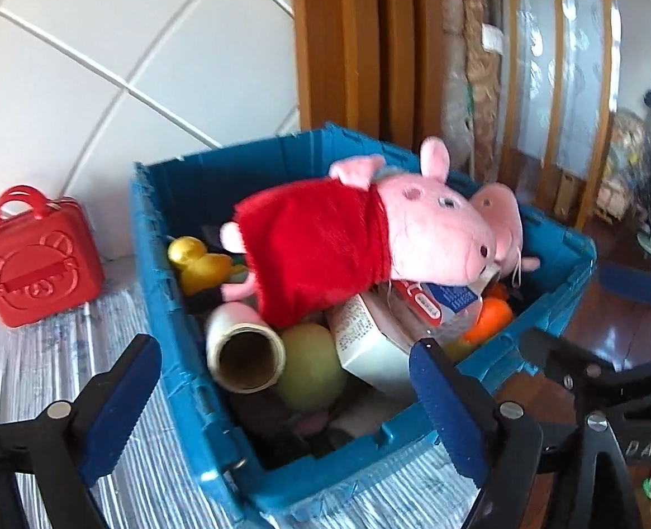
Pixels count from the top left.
Input: What's the depth to the red dress at (312, 252)? Use a full sentence.
Output: From where the picture was taken, the red dress at (312, 252) is about 21.9 cm away.
Input: Tell me: the green ball at (312, 363) or the red toy case at (38, 258), which is nearer the camera? Use a full sentence.
Output: In the depth comparison of the green ball at (312, 363) and the red toy case at (38, 258), the closer one is the green ball.
Input: Any idea how far the striped tablecloth at (3, 370) is from the yellow duck at (200, 263)? Use a full sentence.
Output: The direct distance between the striped tablecloth at (3, 370) and the yellow duck at (200, 263) works out to 61.3 cm.
Input: Give me the depth of point (393, 158). Use a full sentence.
Output: The depth of point (393, 158) is 51.7 cm.
